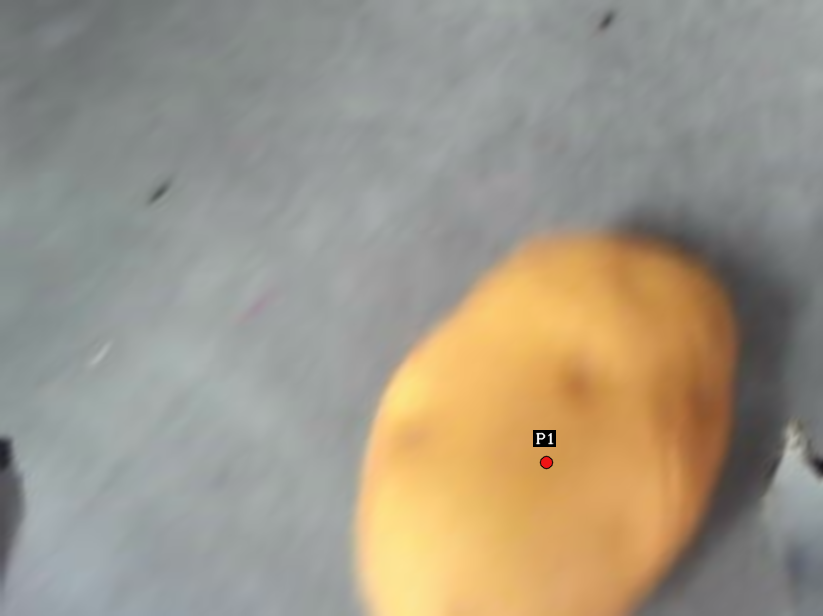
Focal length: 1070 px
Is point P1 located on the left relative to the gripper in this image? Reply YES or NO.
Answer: NO.
